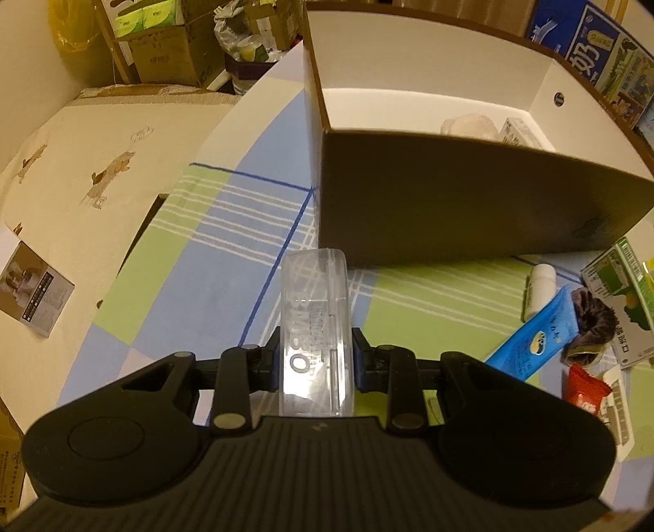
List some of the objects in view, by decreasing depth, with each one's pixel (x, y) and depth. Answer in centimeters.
1. cardboard box: [190, 53], 76.2 cm
2. cardboard box: [276, 22], 73.7 cm
3. brown open box: [382, 81], 32.2 cm
4. cardboard box: [514, 131], 25.9 cm
5. white bottle: [475, 126], 22.6 cm
6. white bottle: [541, 287], 19.1 cm
7. blue tube: [544, 335], 17.1 cm

